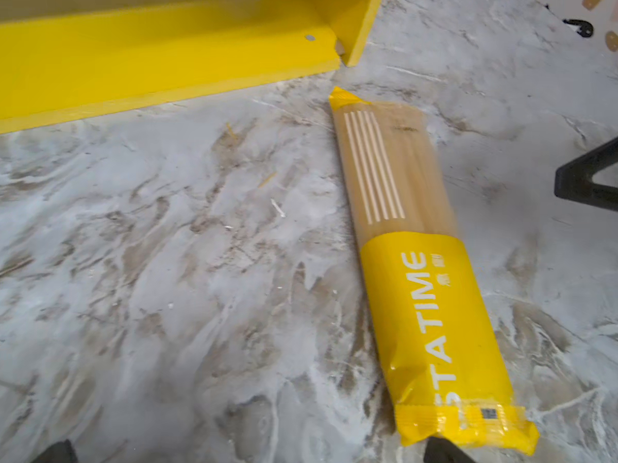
How far back from the lens is the shelf at [33, 69]? Answer: It's about 27.7cm away.
What's the z-distance of the STATIME pack at [423, 285] from the camera? Answer: The camera is 23.7cm from the STATIME pack at [423, 285].
Give me the direct distance from the STATIME pack at [423, 285] to the spot at [371, 363]. Answer: Looks like 5.9cm.
Camera distance of the spot at [276, 302]? Answer: It's roughly 23.9cm from the lens.
